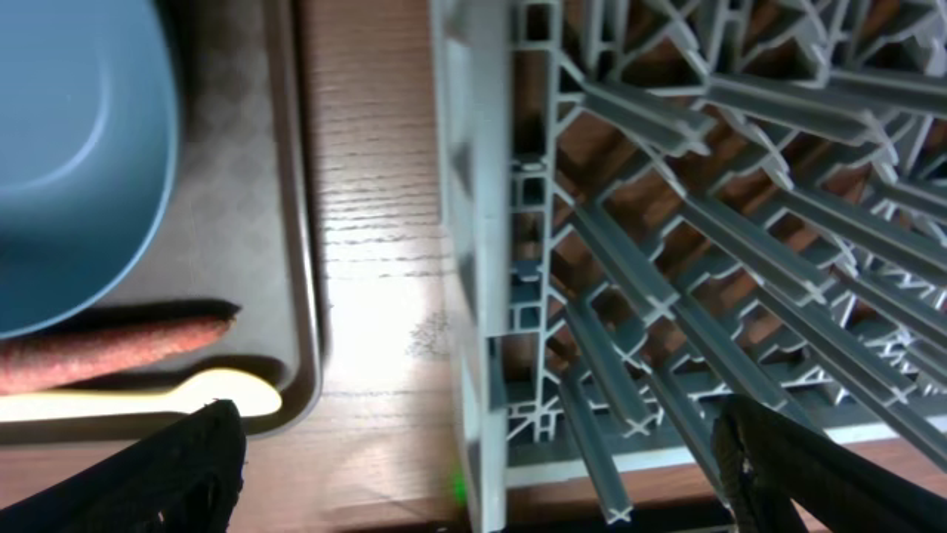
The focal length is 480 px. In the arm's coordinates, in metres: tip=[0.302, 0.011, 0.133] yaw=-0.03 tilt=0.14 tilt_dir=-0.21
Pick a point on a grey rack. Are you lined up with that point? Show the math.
Grey rack: pixel (489, 222)
Going straight down, the gripper lands at: (428, 201)
Error right in the picture ≈ 0.011 m
Error up in the picture ≈ 0.028 m, ignoring height (the point only appears below the landing spot because of the viewpoint)
Picture right, in the arm's axes = (cos(yaw), sin(yaw)) = (cos(-0.03), sin(-0.03)) = (1.000, -0.030)
Picture up, in the arm's axes = (-sin(yaw), cos(yaw)) = (0.030, 1.000)
Move = error right × picture right + error up × picture up = 0.011 × (1.000, -0.030) + 0.028 × (0.030, 1.000) = (0.012, 0.028) m
Goal = tip + move = (0.302, 0.011) + (0.012, 0.028) = (0.314, 0.039) m
Distance to move = √(0.012² + 0.028²) = 0.030 m
Lined up (within 0.02 m)? 0.030 ≥ 0.02, so no
